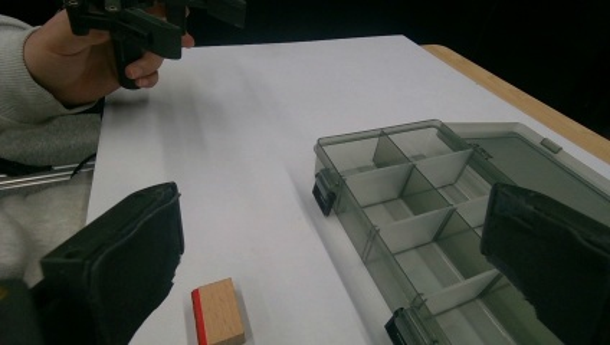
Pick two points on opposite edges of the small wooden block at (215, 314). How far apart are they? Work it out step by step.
True size ≈ 2.3 cm
Endpoints: (196, 318), (237, 310)
Apparent size = sqrt((237 - 196)^2 + (318 - 310)^2) = 42 px
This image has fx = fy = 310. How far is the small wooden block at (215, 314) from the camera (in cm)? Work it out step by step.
Distance = focal length * true size / apparent size = 310 * 2.3 / 42 = 17.0 cm
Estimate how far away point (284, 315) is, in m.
0.195
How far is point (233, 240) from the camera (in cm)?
23.3
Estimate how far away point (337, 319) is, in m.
0.196
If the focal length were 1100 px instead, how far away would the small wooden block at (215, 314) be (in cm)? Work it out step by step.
Distance = focal length * true size / apparent size = 1100 * 2.3 / 42 = 60.2 cm
